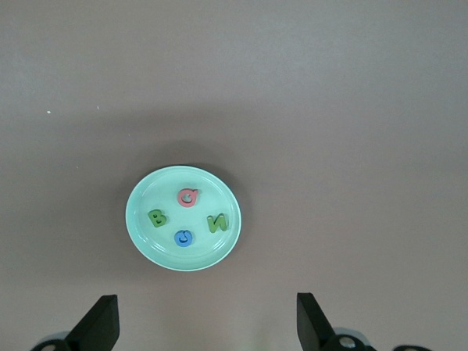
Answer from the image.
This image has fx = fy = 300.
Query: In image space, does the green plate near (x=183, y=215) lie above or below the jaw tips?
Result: Above.
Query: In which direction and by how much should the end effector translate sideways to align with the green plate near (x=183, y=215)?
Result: Left: 6.4 centimetres.
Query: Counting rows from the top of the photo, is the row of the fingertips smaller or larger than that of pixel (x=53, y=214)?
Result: Larger.
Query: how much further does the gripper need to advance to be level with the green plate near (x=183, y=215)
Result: Approx. 37.4 centimetres.
